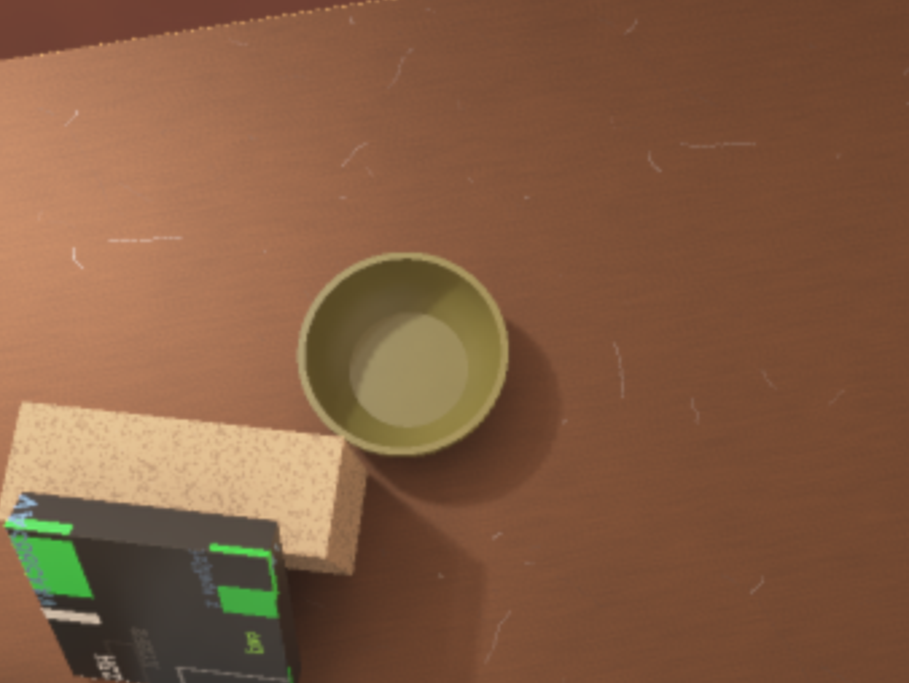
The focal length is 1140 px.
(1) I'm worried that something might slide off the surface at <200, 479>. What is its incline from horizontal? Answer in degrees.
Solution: 0°.
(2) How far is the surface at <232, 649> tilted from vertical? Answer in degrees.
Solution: 29°.
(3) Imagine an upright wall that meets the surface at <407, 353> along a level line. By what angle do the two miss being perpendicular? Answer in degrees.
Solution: 0°.
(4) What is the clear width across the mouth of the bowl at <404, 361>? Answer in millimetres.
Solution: 88 mm.
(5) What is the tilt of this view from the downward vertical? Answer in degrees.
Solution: 17°.
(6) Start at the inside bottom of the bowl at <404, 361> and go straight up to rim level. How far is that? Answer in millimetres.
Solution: 30 mm.
